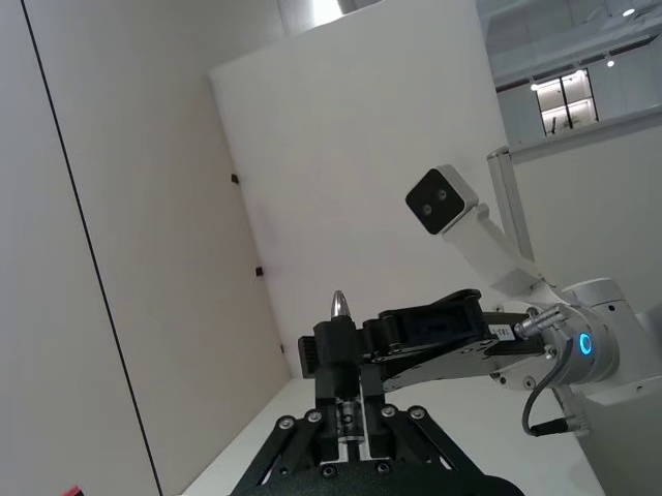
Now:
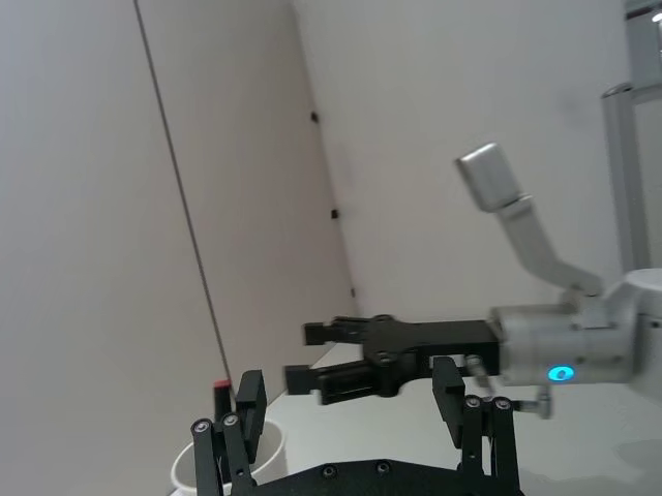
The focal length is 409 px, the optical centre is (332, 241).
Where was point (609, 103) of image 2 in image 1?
[494, 163]
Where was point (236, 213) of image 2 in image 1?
[155, 277]
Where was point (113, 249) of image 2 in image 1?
[13, 326]
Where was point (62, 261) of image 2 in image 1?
out of view
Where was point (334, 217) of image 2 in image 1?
[259, 274]
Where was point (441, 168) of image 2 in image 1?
[357, 223]
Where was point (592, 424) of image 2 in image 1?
[506, 455]
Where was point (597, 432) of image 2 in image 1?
[511, 463]
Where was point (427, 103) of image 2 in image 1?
[341, 164]
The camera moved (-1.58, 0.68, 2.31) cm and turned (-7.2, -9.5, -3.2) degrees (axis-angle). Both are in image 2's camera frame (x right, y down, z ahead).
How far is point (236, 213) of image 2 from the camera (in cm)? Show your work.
In image 1: (155, 277)
Lens distortion: small
With the camera's turn undone = (155, 277) rotated by (7.2, 9.5, 3.2) degrees = (231, 217)
Shift in x = 231 - 236 = -5 px, too small to triangulate
Depth: about 61.6 cm
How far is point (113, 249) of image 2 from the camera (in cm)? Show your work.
In image 1: (13, 326)
Lens distortion: small
With the camera's turn undone = (13, 326) rotated by (7.2, 9.5, 3.2) degrees = (112, 253)
Shift in y = 253 - 249 = 4 px, too small to triangulate
Depth: about 43.8 cm
